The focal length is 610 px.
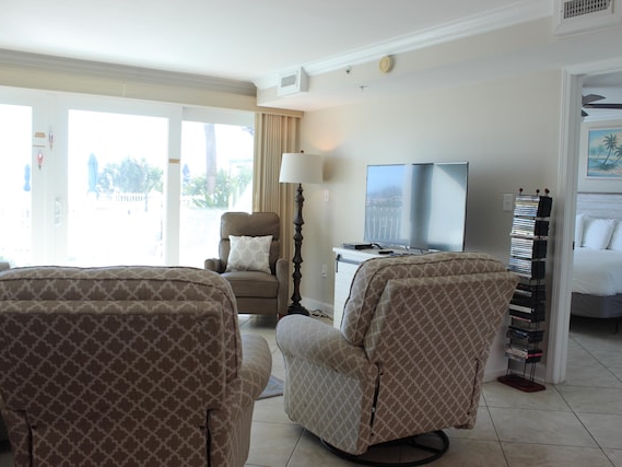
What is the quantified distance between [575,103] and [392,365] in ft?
7.67

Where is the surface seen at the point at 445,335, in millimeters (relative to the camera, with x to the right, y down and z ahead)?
(568, 430, 2582)

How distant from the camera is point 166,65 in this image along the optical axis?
215 inches

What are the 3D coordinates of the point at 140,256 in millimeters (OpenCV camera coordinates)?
(-1670, 225, 6027)

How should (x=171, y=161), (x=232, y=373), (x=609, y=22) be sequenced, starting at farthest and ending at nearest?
(x=171, y=161) > (x=609, y=22) > (x=232, y=373)

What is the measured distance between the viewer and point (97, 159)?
575 cm

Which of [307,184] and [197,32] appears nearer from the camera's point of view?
[197,32]

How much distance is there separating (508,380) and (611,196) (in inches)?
165

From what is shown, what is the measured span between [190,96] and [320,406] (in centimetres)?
394

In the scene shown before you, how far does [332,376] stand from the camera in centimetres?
268

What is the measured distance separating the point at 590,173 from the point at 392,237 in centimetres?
382

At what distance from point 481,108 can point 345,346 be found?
2578mm

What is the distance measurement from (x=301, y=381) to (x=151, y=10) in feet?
8.07

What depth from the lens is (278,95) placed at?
5743 mm

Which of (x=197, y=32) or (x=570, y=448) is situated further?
(x=197, y=32)

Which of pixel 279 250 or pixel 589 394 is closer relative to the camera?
pixel 589 394

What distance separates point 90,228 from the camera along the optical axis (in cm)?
578

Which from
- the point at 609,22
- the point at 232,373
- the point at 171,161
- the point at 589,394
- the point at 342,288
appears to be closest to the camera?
the point at 232,373

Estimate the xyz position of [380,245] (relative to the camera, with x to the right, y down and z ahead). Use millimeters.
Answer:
(589, 101, 5153)

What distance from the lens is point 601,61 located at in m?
3.64

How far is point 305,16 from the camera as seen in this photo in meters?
3.85

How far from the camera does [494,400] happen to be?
3.69 m

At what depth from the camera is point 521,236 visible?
3824 mm
